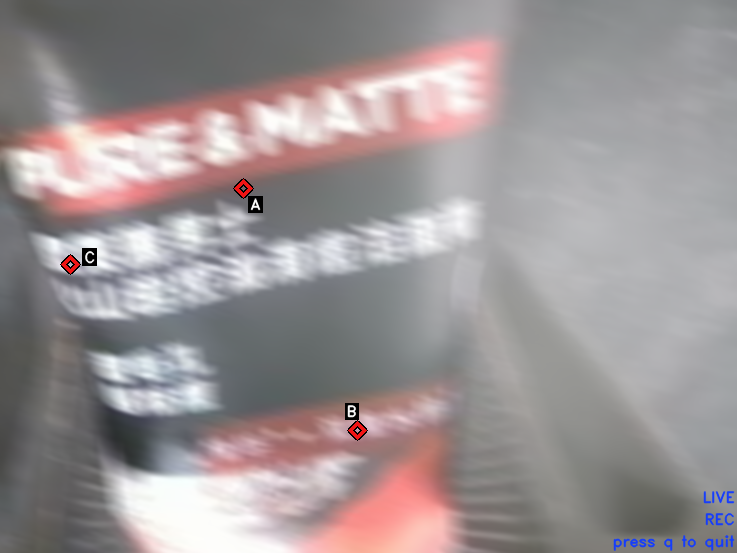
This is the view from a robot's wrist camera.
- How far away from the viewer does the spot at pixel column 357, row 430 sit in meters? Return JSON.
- {"estimate_m": 0.100}
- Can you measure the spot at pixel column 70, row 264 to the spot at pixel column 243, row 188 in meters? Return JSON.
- {"estimate_m": 0.018}
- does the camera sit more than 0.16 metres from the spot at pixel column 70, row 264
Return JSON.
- {"estimate": false}
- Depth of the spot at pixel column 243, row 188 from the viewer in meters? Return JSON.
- {"estimate_m": 0.087}
